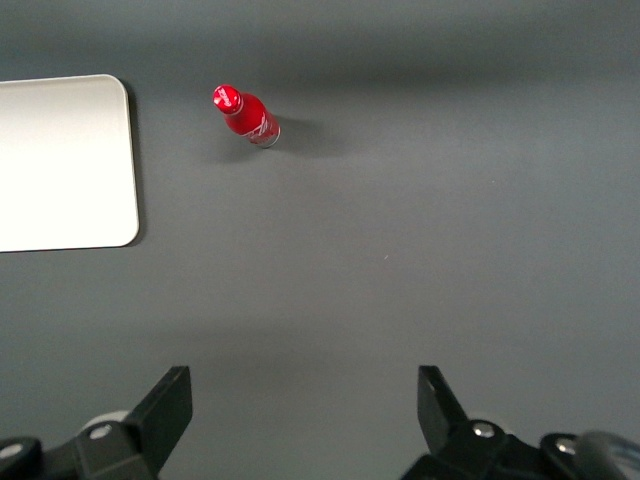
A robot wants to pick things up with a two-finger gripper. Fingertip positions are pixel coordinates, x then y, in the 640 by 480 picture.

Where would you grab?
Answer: [[233, 136], [246, 79]]

